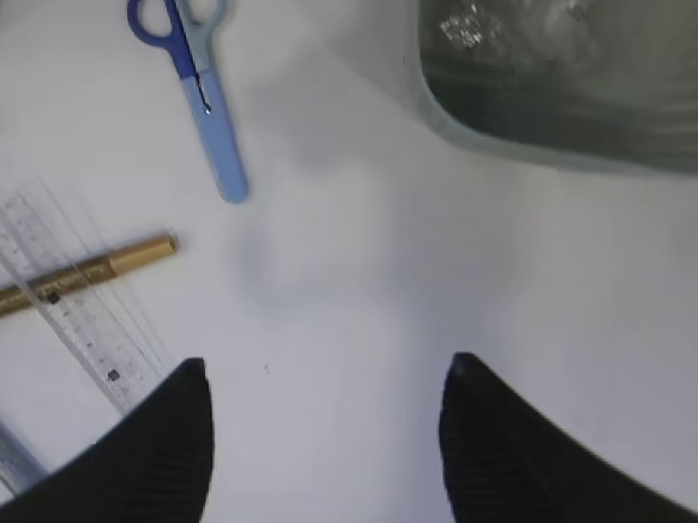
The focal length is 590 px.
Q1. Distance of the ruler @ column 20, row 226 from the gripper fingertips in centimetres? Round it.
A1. Around 26 cm, I'd say.

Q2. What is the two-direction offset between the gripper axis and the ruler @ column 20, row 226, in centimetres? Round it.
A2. Aligning the claw with the ruler @ column 20, row 226 in gripper coordinates takes 16 cm to the left and 5 cm down.

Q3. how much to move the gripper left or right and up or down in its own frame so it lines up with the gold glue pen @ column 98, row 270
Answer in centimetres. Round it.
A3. The alignment correction needed for the gold glue pen @ column 98, row 270 in gripper coordinates is 11 cm to the left and 6 cm down.

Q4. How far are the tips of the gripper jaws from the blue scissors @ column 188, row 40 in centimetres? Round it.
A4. 25 cm from the fingertips.

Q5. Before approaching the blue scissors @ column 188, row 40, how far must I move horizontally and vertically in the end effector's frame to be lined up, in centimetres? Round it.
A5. It's 7 cm to the left and 4 cm up in the gripper's frame.

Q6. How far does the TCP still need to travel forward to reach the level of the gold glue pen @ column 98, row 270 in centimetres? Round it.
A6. 18 cm more.

